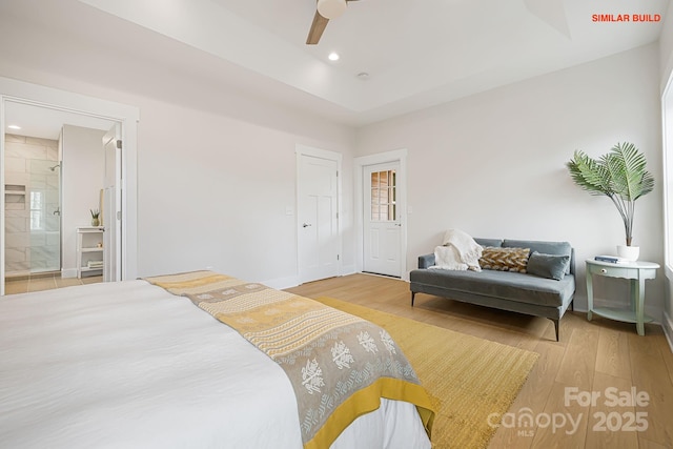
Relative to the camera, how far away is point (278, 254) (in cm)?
428

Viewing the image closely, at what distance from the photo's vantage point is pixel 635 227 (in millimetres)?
2900

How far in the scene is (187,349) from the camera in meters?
0.96

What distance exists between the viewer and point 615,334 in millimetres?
2564

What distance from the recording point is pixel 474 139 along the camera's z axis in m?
3.95

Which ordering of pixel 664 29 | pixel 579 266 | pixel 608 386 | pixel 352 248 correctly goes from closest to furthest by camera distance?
pixel 608 386 < pixel 664 29 < pixel 579 266 < pixel 352 248

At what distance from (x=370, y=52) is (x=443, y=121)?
4.68ft

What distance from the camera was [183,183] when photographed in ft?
10.9

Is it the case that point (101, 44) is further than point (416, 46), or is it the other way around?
point (416, 46)

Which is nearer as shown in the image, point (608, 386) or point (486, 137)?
point (608, 386)

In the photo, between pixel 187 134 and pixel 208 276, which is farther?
pixel 187 134

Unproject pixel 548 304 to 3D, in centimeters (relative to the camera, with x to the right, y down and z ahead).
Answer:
(181, 68, 250)

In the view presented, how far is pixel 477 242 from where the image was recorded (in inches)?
146

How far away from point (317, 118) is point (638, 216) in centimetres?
412

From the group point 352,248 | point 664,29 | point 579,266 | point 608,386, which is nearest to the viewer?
point 608,386

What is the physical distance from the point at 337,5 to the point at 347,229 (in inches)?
142

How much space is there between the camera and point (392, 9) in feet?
9.59

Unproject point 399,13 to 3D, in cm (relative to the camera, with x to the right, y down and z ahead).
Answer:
(64, -215, 297)

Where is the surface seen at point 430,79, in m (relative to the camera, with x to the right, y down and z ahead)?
(1.20, -1.85, 3.73)

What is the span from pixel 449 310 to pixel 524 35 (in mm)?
3007

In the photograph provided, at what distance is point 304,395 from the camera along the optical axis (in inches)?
32.3

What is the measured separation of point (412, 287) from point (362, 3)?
300 cm

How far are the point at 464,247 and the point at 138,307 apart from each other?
10.8ft
